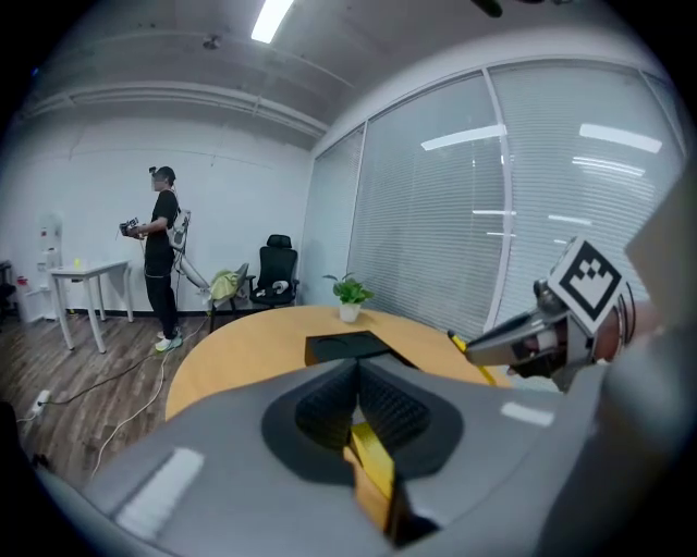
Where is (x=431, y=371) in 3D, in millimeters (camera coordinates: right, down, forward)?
(245, 285, 430)

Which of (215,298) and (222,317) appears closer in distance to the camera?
(215,298)

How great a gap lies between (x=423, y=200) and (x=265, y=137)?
2.404 metres

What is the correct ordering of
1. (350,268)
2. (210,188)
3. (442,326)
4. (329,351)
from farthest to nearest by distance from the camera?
1. (210,188)
2. (350,268)
3. (442,326)
4. (329,351)

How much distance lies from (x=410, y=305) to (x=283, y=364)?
764mm

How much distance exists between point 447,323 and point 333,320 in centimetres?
57.1

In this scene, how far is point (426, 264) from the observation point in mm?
857

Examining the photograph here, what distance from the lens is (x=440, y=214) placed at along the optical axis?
0.784 meters

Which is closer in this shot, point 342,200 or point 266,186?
point 342,200

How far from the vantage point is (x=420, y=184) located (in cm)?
86.6

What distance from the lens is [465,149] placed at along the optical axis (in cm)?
63.4

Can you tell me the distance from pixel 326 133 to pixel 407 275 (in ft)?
7.467

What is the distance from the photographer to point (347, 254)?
1390mm

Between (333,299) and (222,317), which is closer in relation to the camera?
(333,299)

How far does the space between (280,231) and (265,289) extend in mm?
895

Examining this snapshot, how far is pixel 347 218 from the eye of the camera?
140.6 cm

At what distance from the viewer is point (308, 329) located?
0.618m

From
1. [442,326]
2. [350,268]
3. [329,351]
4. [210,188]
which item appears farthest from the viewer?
[210,188]

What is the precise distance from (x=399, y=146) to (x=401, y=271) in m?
0.907

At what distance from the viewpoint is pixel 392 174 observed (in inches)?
40.41

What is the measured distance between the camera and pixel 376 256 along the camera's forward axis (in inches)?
45.19

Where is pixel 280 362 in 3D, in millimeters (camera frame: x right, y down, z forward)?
(-188, 228, 392)

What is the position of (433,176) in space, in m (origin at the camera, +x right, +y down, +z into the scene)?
(0.474, -0.580, 0.795)
